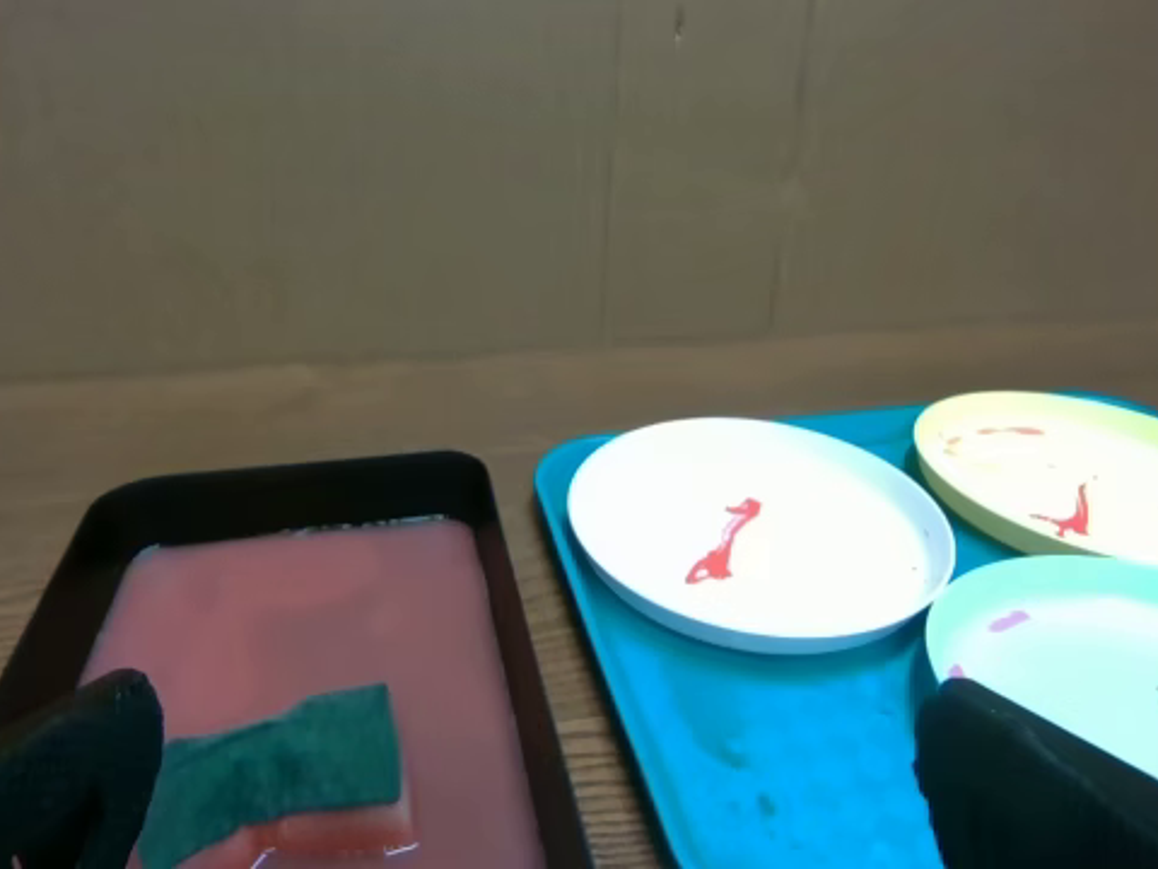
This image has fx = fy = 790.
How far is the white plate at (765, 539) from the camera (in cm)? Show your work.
Actual size ≈ 18.0 cm
Opposite edges: (571, 498), (949, 574)
Apparent size = √((949 − 571)² + (574 − 498)²) = 386 px
Depth = focal length × actual size / apparent size = 790 × 18.0 / 386 = 36.8 cm
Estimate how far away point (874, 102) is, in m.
0.573
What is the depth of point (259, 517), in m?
0.396
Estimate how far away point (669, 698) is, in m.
0.313
